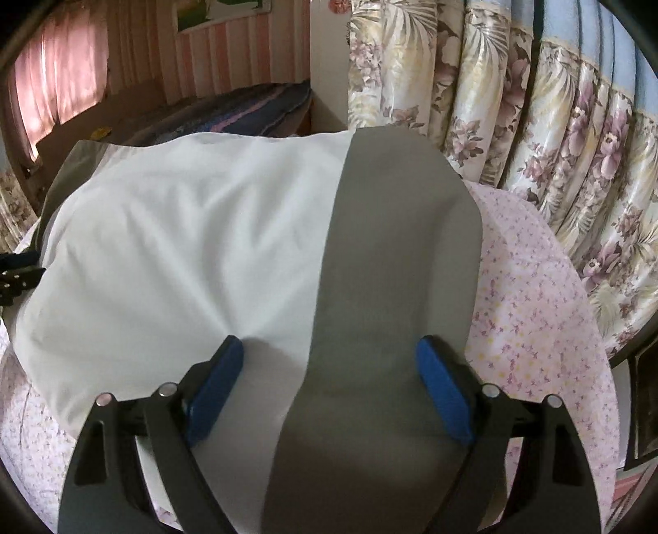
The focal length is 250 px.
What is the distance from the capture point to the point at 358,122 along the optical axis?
1.049 feet

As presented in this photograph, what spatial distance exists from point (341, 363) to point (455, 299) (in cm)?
6.5

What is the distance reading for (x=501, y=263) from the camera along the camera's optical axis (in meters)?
0.172

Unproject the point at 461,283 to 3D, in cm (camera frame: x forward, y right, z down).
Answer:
(12.0, 6.8, 0.7)

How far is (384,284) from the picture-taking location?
0.117m

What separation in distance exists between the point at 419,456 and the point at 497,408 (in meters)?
0.040

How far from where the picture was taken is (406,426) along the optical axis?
3.38 inches

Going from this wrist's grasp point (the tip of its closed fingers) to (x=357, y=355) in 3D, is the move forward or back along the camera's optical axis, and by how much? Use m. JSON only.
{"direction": "back", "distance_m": 0.025}

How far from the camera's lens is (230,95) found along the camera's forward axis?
183.1 cm

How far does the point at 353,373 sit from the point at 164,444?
7.9 centimetres

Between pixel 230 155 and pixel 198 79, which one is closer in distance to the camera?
pixel 230 155

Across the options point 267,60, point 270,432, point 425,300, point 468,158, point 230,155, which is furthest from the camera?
point 267,60

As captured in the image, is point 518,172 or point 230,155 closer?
point 230,155

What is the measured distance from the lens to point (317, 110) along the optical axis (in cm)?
200.7

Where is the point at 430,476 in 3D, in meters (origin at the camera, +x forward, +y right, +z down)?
(0.069, 0.040, 0.083)

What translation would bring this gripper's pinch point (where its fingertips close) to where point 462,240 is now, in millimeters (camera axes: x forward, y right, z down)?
(3, 76, -54)

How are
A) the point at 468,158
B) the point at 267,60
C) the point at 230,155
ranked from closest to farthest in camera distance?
the point at 230,155 < the point at 468,158 < the point at 267,60

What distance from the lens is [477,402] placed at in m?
0.063

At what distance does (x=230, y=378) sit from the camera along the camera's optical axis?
0.293 ft

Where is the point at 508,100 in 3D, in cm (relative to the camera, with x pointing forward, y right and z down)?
(19.1, 21.0, -19.9)

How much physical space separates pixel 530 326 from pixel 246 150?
24.7 cm

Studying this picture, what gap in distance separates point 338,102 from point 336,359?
2.388 metres

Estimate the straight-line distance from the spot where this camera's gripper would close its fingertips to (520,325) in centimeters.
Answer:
12.8

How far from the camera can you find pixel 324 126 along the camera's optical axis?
2128 mm

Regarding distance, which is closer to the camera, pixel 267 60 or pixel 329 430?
pixel 329 430

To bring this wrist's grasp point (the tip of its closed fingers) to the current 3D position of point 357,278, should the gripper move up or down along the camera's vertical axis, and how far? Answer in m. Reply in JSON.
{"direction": "up", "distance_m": 0.032}

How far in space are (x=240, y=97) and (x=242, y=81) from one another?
3.050 feet
